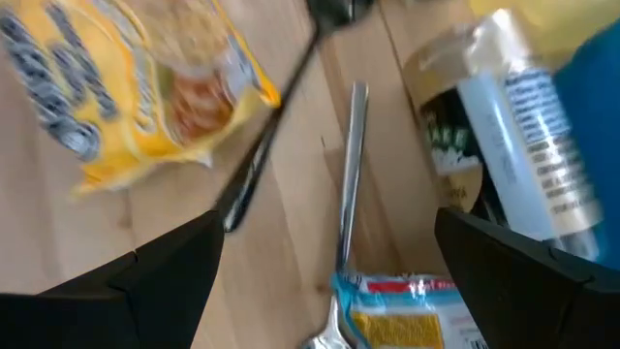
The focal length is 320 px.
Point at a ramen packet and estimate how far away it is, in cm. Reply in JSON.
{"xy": [136, 87], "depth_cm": 15.3}
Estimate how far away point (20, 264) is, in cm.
18.4
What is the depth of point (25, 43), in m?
0.158
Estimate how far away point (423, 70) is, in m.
0.147
